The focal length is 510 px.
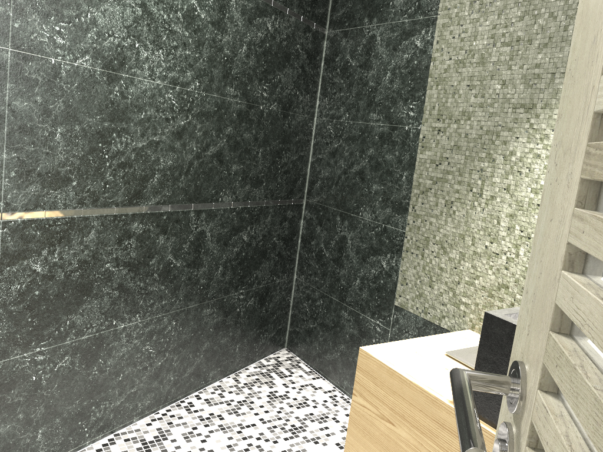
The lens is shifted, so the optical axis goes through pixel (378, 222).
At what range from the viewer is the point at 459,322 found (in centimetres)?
243

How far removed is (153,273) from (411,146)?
142 cm

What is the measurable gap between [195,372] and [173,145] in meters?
1.27

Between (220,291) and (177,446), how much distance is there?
0.83 metres

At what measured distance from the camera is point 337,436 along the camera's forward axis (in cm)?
266

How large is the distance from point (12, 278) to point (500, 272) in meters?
1.89

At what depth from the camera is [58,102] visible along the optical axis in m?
1.87

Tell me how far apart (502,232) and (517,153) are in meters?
0.35

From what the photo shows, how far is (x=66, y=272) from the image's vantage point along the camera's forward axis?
2.03 meters

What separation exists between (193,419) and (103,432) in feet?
1.35

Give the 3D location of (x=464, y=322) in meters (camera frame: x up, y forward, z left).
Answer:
(-0.47, 2.40, -0.40)

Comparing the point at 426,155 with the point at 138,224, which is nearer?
the point at 138,224

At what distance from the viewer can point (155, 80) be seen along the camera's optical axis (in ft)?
7.32

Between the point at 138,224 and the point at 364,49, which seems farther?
the point at 364,49

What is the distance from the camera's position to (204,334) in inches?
112

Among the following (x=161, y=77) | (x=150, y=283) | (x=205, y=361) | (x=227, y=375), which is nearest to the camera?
(x=161, y=77)

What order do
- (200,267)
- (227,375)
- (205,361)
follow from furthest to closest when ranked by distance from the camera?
(227,375) > (205,361) > (200,267)

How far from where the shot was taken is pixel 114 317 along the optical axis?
7.47ft

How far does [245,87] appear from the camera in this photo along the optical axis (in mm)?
2766

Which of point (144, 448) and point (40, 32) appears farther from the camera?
point (144, 448)

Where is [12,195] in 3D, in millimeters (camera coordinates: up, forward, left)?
(94, 1787, 1271)

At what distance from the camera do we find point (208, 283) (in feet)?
9.16

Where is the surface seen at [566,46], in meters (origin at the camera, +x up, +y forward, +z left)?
(0.69, 2.04, -0.75)
